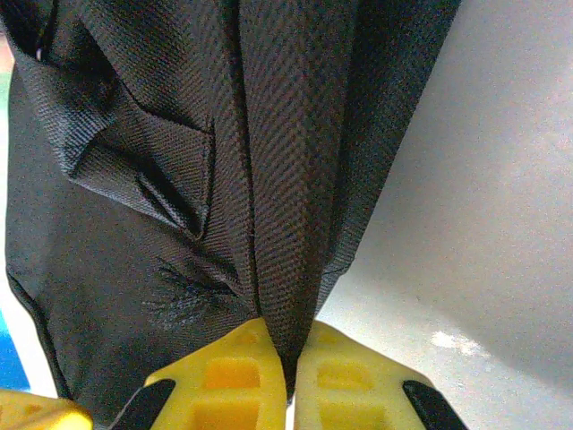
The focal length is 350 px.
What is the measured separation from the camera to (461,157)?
7.6cm

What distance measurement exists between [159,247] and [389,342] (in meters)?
0.097

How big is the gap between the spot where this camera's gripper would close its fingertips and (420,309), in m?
0.037

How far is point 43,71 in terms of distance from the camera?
0.138 meters

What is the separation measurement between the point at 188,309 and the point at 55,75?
10.7 centimetres

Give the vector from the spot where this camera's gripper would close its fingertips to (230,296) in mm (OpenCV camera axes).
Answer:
(-20, -5, 28)

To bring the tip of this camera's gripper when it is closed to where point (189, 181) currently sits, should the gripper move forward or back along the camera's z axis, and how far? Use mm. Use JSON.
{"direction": "forward", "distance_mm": 25}

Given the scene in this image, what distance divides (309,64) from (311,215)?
26 millimetres

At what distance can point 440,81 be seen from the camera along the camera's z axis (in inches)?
2.95

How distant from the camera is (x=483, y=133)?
0.072m

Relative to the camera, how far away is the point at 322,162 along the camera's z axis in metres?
0.063

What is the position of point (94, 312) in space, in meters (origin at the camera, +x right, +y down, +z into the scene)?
(-0.113, 0.059, 0.207)

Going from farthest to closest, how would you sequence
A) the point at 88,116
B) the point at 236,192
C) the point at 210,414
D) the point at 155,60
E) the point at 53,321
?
1. the point at 53,321
2. the point at 88,116
3. the point at 155,60
4. the point at 236,192
5. the point at 210,414

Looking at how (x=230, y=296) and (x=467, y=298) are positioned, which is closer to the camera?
(x=467, y=298)

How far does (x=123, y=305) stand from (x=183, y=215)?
87mm

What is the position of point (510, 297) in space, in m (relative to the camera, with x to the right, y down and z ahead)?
(0.050, 0.019, 0.077)

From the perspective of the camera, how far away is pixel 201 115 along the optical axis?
10.4 cm

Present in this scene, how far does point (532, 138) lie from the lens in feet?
0.216

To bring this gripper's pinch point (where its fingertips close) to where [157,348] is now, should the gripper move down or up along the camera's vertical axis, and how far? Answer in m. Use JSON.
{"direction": "down", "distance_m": 0.029}

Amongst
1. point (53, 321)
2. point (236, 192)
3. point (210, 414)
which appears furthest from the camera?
point (53, 321)

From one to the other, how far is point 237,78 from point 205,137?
3.8 centimetres

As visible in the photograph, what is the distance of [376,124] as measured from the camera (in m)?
0.080

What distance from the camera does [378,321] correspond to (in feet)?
0.354

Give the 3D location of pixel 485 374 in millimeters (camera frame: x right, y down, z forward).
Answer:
(50, 40, 86)

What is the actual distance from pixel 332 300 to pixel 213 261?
4.4 cm

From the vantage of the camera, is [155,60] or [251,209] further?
[155,60]

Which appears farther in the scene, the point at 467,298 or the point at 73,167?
the point at 73,167
